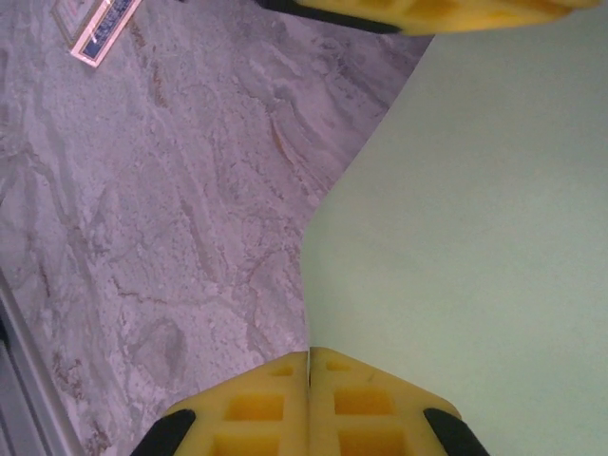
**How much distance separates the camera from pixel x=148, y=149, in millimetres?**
It's roughly 202 millimetres from the lens.

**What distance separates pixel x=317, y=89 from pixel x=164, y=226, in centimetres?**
About 9.9 centimetres.

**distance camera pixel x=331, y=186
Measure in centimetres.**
Roughly 13.9 centimetres.

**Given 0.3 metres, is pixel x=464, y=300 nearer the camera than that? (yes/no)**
Yes

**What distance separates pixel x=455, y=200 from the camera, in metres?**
About 0.115 metres from the camera.

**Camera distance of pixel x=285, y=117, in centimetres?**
15.6 centimetres from the camera.

